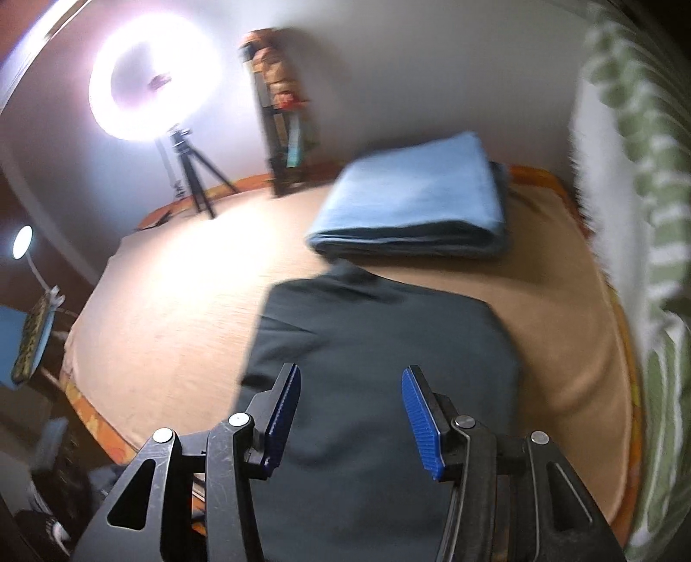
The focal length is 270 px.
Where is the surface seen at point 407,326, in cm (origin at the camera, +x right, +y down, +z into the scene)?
(6.2, 2.9, 26.1)

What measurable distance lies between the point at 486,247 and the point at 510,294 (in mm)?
63

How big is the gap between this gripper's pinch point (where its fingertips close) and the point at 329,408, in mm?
111

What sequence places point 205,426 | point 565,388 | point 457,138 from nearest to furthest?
point 565,388 < point 205,426 < point 457,138

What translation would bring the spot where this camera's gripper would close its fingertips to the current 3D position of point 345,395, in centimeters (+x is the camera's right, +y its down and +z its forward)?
(-0.1, 5.1, 9.6)

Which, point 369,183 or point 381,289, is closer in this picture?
point 381,289

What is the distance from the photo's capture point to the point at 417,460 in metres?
0.184

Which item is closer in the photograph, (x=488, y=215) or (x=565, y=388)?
(x=565, y=388)

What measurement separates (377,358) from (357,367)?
20 millimetres

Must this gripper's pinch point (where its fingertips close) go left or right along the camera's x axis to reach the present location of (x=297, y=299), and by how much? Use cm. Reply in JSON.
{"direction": "left", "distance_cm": 5.6}

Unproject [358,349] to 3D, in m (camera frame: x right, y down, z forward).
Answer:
(0.012, 0.050, 0.253)

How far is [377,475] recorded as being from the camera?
0.589 feet

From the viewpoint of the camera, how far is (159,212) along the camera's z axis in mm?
678

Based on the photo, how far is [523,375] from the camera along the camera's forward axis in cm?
21.8

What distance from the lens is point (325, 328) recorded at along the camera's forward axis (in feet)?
0.898

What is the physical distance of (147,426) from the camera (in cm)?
24.7

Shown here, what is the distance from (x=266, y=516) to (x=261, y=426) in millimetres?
167

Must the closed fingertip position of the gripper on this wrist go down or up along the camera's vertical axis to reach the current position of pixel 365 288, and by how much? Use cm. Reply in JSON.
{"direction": "up", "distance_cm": 4.6}

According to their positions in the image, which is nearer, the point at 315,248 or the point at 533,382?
the point at 533,382

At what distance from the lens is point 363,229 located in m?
0.330

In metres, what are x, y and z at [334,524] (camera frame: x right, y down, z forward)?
(-0.008, 0.180, 0.154)

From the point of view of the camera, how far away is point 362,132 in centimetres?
44.4

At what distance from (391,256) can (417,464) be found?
0.814 feet

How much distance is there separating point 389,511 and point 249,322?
26.7 centimetres

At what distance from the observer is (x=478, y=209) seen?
0.286 metres

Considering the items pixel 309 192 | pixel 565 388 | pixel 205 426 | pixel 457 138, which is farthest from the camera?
pixel 309 192

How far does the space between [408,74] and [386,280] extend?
36.8 cm
